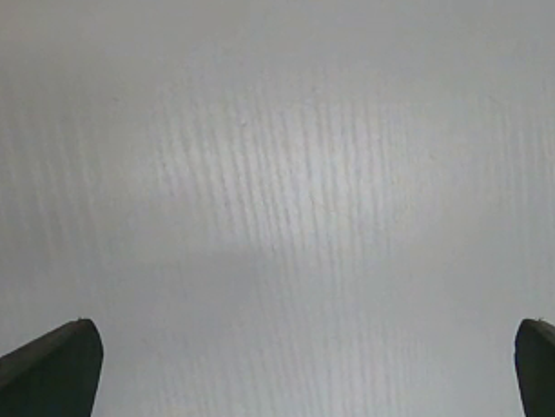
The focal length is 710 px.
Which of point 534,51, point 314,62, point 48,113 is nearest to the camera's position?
point 48,113

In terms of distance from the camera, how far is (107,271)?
9.89 inches

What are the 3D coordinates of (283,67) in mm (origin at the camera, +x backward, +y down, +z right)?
(-263, -51, 3)

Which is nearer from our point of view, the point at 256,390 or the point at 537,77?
the point at 256,390

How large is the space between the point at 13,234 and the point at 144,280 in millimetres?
46

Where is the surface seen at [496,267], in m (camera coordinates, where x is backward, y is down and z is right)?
(-0.288, 0.024, 0.090)

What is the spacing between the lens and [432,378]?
28.3 centimetres

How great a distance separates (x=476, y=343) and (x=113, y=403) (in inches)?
5.72

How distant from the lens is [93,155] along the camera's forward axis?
24.9 centimetres

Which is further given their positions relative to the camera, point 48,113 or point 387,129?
point 387,129

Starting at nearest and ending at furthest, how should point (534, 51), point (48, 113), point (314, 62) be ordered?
point (48, 113)
point (314, 62)
point (534, 51)

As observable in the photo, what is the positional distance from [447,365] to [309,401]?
0.195 feet

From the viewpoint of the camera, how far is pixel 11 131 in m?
0.24

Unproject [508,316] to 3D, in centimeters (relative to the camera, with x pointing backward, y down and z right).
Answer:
(-29.0, 4.5, 9.7)

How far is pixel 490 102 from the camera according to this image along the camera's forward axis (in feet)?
0.93

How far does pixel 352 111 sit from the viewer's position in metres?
0.27

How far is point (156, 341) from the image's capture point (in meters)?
0.26

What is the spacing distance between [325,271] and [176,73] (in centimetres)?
9.0

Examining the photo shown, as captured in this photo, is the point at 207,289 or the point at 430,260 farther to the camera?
the point at 430,260

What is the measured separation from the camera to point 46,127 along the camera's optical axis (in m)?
0.24

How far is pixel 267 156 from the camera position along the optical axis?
0.863 ft

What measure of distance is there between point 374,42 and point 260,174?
6.6 cm

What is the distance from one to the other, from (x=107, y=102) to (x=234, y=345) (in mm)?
98
